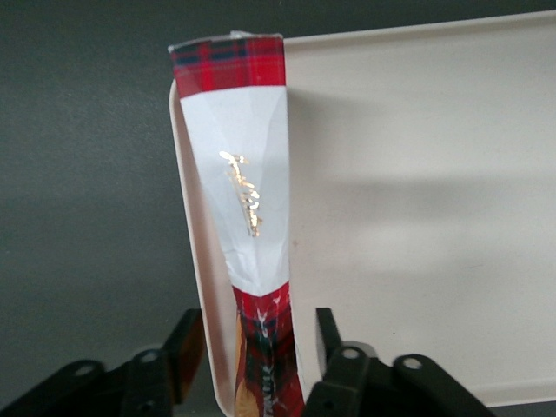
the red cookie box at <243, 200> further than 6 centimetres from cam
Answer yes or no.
Yes.

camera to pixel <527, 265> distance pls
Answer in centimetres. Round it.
24

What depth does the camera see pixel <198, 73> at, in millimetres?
114

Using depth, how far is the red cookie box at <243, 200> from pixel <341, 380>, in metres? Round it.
0.06

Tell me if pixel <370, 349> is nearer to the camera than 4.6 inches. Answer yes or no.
No.

